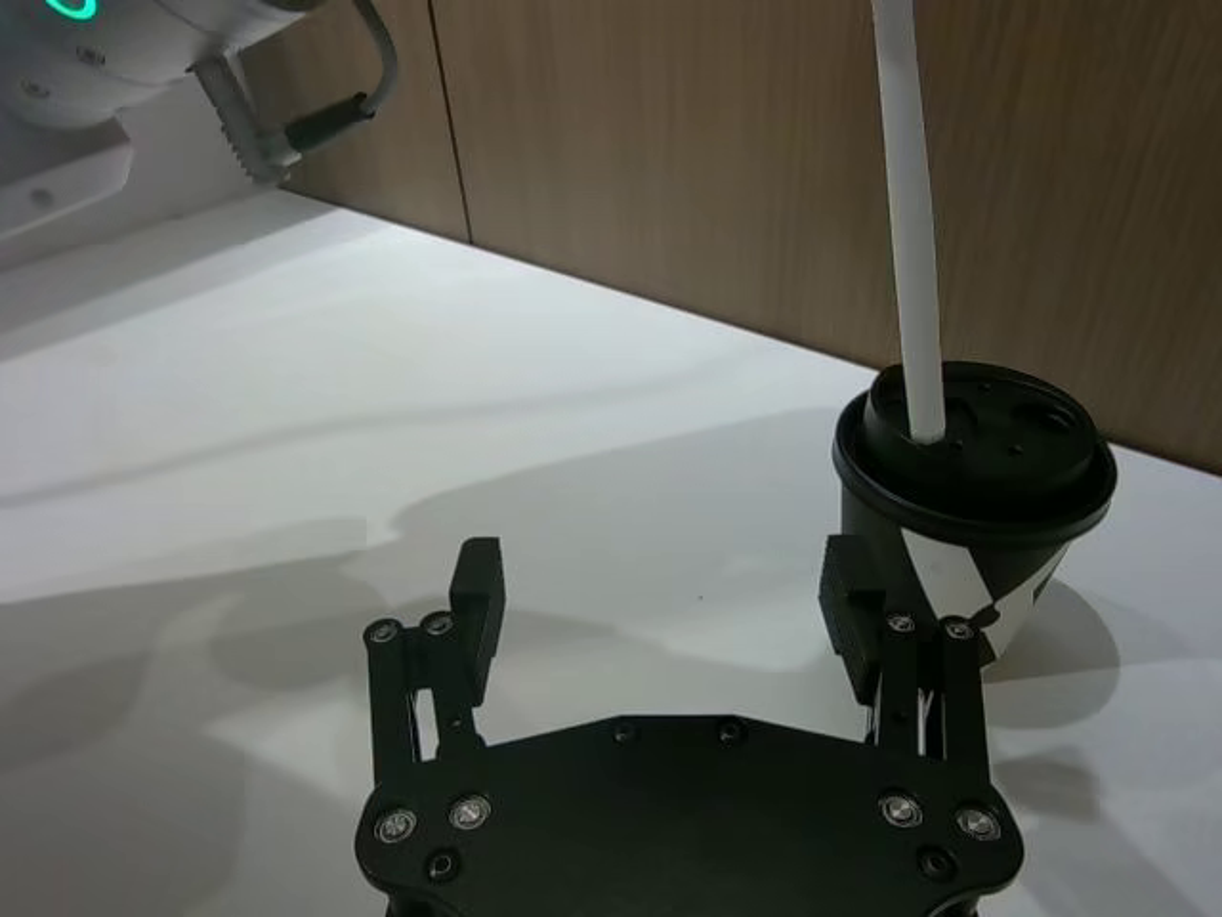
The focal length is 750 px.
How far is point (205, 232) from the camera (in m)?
0.767
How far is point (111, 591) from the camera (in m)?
0.370
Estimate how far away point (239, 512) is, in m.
0.414
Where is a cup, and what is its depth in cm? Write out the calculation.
Position in the image: (969, 516)
Endpoints: (848, 407), (1059, 562)
Size in pixels = sqrt((1059 - 848)^2 + (562 - 407)^2) = 262 px
True size ≈ 8.7 cm
Depth = focal length * true size / size in pixels = 750 * 8.7 / 262 = 24.9 cm
